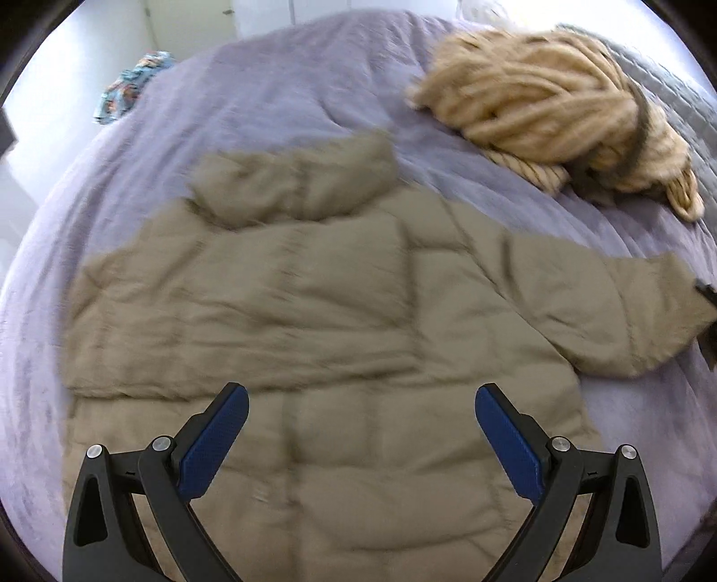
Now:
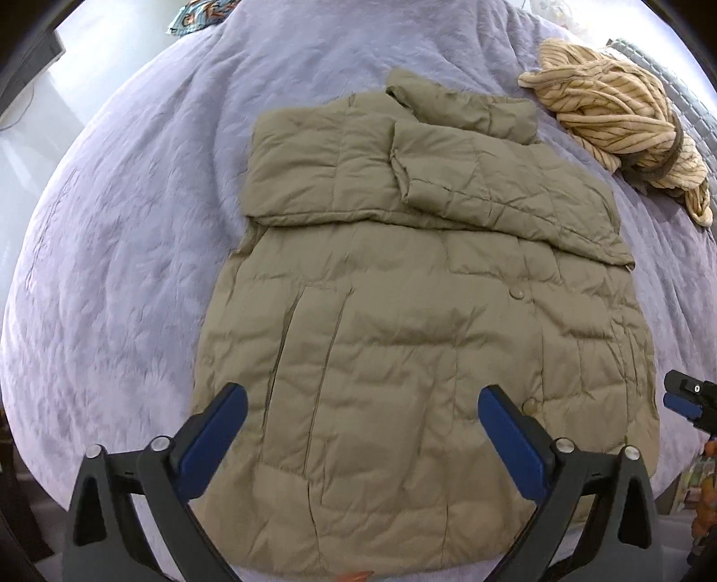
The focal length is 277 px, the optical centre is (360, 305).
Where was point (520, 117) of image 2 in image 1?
[355, 163]
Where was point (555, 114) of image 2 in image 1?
[459, 131]
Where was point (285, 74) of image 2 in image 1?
[136, 184]
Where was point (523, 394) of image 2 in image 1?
out of view
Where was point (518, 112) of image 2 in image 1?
[351, 157]
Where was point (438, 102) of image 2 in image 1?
[222, 196]
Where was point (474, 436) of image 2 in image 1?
out of view
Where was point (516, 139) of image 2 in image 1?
[346, 205]
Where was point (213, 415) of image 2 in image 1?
on the gripper
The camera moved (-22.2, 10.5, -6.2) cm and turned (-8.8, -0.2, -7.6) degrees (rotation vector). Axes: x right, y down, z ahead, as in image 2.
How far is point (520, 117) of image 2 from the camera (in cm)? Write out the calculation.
Same point in image 1: (355, 163)
Lens distortion: too large to triangulate
Depth ~ 28.5 cm
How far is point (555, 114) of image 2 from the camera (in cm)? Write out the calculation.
Same point in image 1: (459, 131)
Lens distortion: too large to triangulate
Depth ~ 38.3 cm
